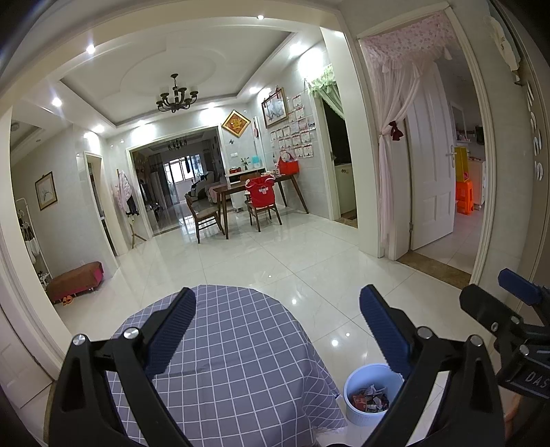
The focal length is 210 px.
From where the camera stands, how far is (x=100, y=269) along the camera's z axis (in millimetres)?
2283

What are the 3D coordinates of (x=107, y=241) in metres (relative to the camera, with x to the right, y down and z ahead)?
(-2.736, 0.199, 2.589)

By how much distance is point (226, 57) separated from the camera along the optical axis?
2.168m

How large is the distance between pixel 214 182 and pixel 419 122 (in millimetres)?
4563

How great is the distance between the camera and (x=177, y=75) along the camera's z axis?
2.226 meters

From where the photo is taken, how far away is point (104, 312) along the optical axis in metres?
1.629

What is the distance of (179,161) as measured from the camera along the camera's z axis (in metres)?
4.699

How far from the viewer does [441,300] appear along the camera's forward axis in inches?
42.91

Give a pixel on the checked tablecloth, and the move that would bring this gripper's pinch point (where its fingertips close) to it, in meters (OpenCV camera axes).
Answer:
[237,364], offset (-0.076, 0.229, 0.215)

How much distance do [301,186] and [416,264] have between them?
7.548 ft

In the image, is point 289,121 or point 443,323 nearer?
point 443,323

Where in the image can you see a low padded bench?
[76, 279]

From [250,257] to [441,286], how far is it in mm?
1973

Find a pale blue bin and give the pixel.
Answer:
[356, 411]

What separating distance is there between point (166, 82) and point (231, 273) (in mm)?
2972

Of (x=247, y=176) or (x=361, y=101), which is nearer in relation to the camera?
(x=361, y=101)

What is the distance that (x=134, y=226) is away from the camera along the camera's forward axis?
373.4 cm

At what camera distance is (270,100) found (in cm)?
339.2

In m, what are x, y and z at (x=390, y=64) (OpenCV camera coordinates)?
(0.820, -1.191, 1.010)

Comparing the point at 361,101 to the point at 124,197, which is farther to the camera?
the point at 124,197
